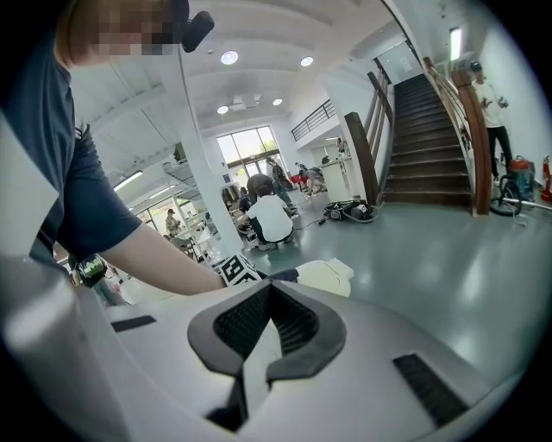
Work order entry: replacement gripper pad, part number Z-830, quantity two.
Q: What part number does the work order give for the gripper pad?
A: Z-830
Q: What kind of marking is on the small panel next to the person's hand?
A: It has a black and white blocky square pattern, like a fiducial marker.
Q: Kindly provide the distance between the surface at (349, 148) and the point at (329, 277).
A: 5.9 ft
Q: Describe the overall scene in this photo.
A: This is a wide, fisheye view of a bright indoor space with white walls, a shiny grey-green floor and a dark staircase. Someone in a dark short-sleeved top is close to the camera on the left, and several other people are further back. A black gripper is at the bottom of the view.
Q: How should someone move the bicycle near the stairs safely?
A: Hold it by the handlebars and roll it along slowly, keeping it clear of the things around it.
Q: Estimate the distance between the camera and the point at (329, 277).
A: 1.3 ft
